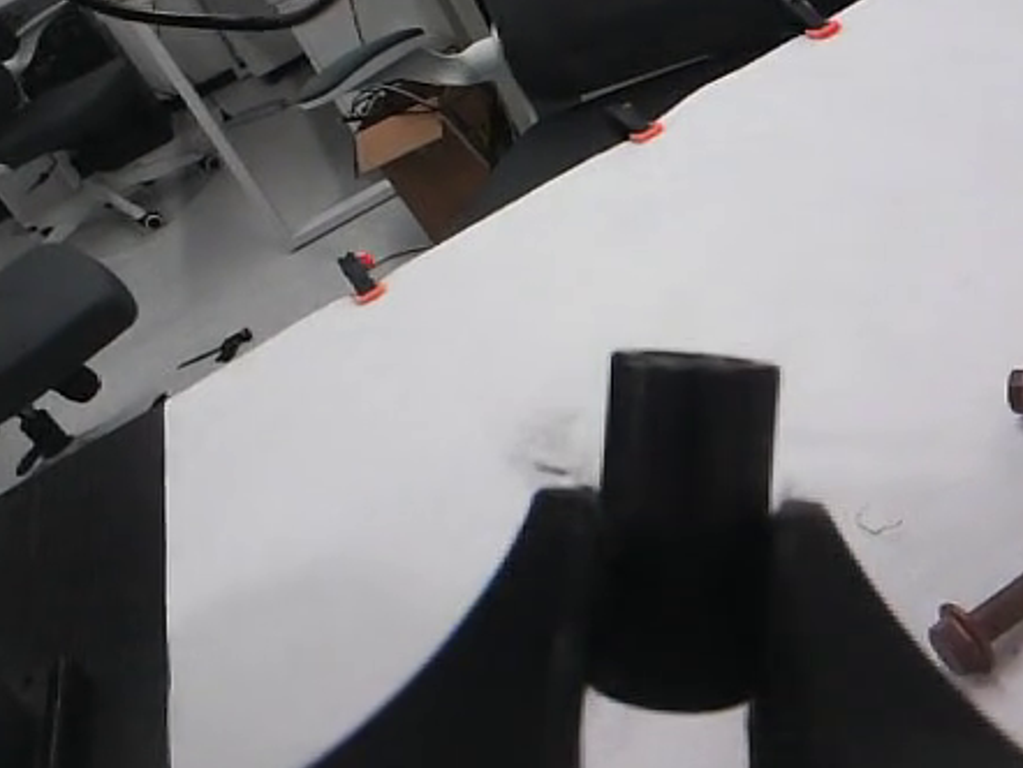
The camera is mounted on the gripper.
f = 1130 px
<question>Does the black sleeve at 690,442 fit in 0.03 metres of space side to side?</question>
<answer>yes</answer>
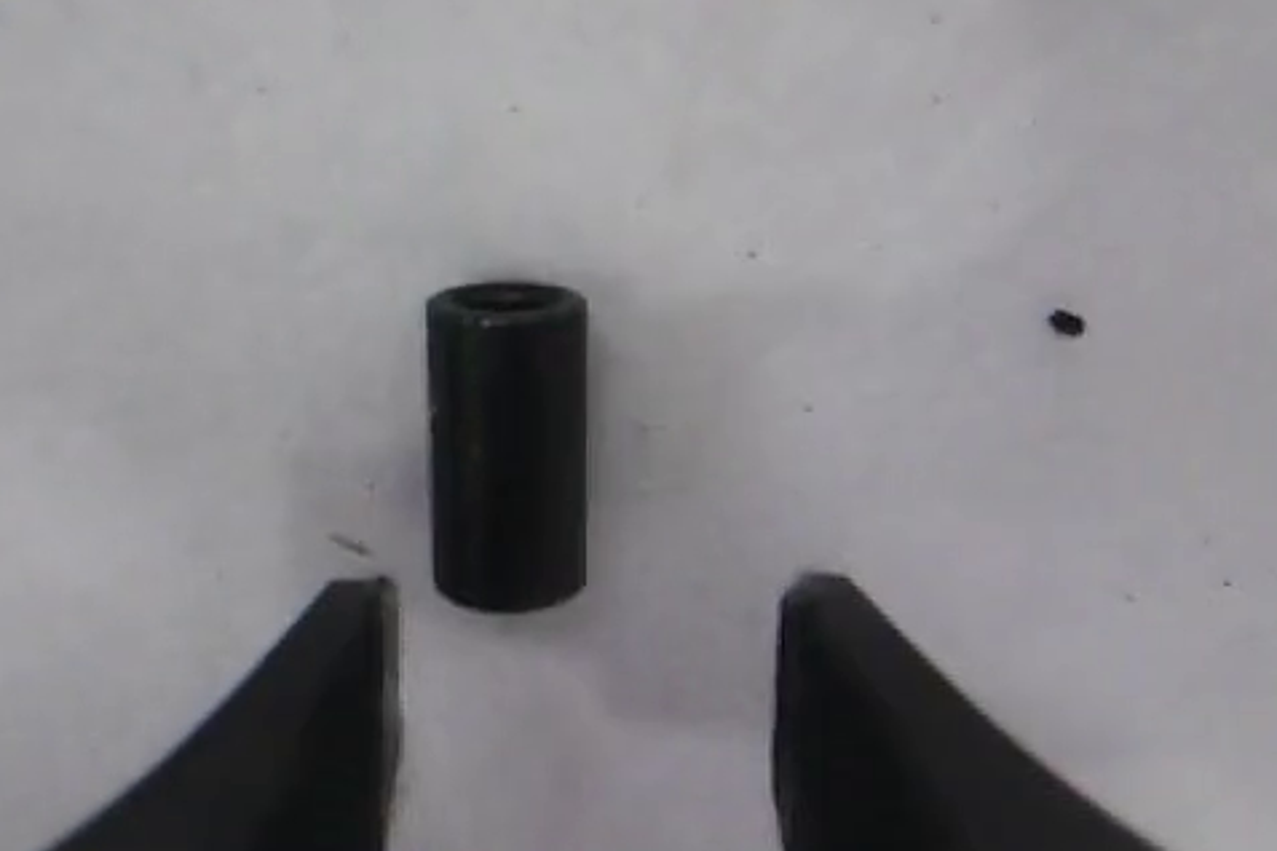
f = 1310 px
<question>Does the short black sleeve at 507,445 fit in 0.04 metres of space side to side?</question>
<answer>yes</answer>
